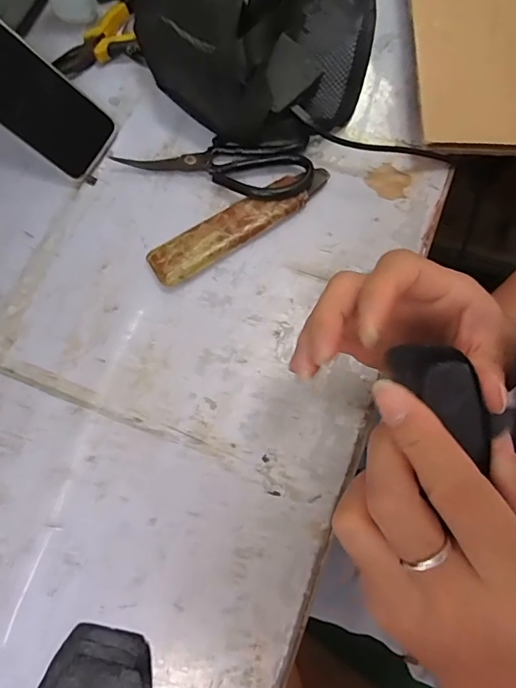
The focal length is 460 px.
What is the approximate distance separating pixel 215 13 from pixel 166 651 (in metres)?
0.557

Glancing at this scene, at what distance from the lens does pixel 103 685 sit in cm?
33.6

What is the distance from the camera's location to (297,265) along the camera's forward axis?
430 mm

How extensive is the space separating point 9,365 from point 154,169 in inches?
8.85

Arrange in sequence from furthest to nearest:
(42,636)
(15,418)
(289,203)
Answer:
(289,203), (15,418), (42,636)

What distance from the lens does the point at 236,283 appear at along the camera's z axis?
0.425 metres

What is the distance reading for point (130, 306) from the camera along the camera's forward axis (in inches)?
16.40

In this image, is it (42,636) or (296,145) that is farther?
(296,145)

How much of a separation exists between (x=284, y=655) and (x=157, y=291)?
315 millimetres

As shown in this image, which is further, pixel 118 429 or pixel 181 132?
pixel 181 132

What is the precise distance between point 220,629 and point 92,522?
13.0 cm

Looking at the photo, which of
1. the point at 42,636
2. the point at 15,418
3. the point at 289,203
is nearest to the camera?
the point at 42,636

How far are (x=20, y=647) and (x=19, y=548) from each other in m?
0.069

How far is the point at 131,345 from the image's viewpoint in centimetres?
40.7

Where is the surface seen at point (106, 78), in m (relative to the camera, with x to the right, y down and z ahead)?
(-0.158, -0.276, 0.477)

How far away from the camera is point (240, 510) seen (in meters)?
0.377

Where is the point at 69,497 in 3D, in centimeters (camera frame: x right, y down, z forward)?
(-15.3, 12.4, 37.4)

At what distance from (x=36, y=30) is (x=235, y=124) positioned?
10.20 inches

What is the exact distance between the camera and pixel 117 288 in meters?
0.421

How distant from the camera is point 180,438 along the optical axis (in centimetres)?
38.9

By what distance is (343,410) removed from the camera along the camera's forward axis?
1.311 ft

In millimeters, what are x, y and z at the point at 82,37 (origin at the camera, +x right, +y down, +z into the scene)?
(-184, -322, 482)

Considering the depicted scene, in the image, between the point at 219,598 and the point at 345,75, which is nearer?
the point at 219,598
